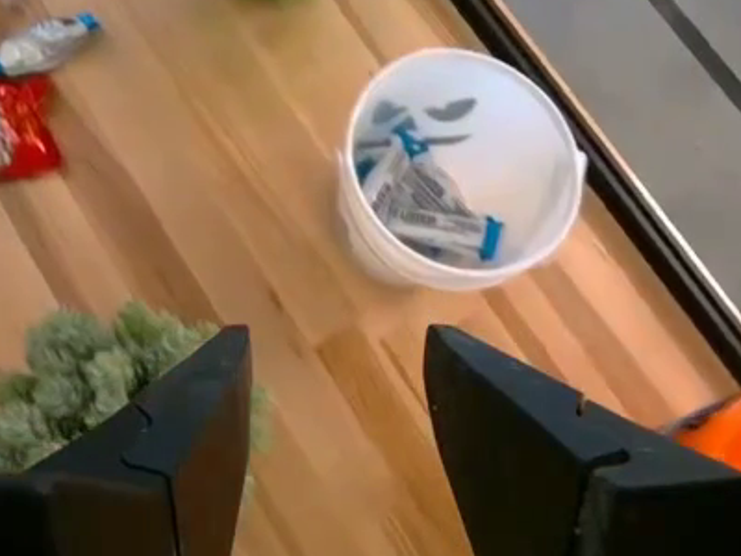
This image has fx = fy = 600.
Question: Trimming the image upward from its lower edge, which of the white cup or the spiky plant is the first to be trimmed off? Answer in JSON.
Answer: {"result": "the spiky plant"}

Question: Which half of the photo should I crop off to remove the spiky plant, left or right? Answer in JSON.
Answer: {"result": "left"}

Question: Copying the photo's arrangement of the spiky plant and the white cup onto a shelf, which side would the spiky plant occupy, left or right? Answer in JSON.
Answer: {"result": "left"}

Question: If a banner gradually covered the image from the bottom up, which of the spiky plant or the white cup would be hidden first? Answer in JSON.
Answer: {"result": "the spiky plant"}

